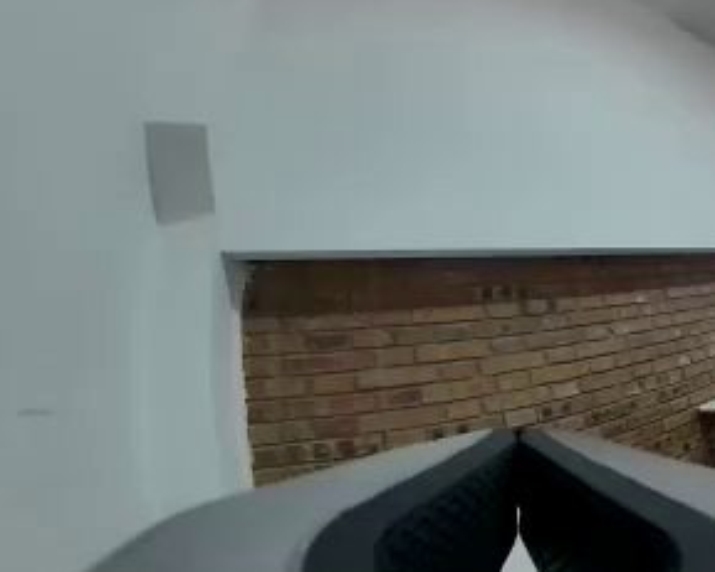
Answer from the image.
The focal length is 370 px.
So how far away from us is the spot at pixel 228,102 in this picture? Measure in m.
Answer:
1.061 m
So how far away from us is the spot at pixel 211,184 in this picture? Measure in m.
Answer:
0.911 m
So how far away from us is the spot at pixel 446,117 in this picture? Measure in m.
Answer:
1.125 m
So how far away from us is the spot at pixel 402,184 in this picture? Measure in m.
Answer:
1.064 m
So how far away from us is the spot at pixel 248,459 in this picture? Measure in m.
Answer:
1.019 m
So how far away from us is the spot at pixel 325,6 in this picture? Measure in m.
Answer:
1.192 m
